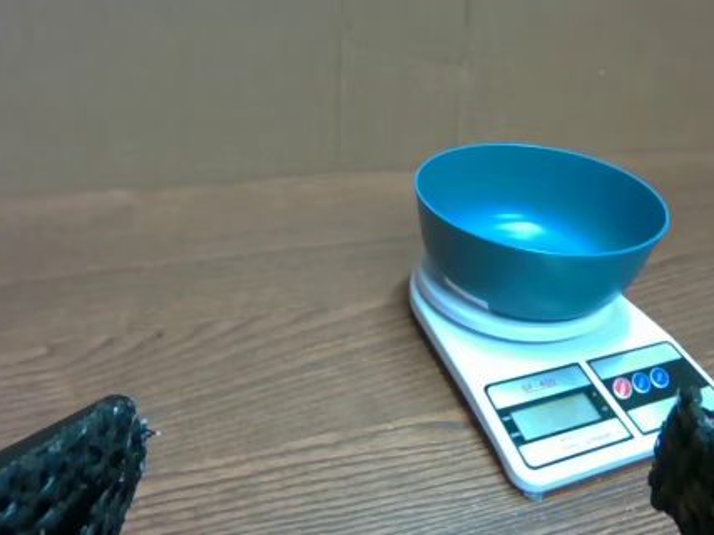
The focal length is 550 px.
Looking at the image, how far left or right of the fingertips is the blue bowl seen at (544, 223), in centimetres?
The arm's lateral step to align the jaws with the blue bowl seen at (544, 223) is 10.9 centimetres right.
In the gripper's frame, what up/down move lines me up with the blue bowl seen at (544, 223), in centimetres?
The up/down move of the end effector in its own frame that lines it up with the blue bowl seen at (544, 223) is 11.3 centimetres down.
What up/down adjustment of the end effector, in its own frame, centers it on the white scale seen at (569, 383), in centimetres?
The TCP, moving up or down in the gripper's own frame to center on the white scale seen at (569, 383), needs to go 15.0 centimetres down.
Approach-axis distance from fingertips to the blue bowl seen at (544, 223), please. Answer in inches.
Along the gripper's pointing direction, the blue bowl seen at (544, 223) lies ahead of the fingertips by 13.0 inches.
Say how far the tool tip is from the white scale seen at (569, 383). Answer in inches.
Right now, the white scale seen at (569, 383) is 10.0 inches from the gripper tips.
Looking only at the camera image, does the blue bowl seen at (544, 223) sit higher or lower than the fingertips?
The blue bowl seen at (544, 223) is higher in the camera image.
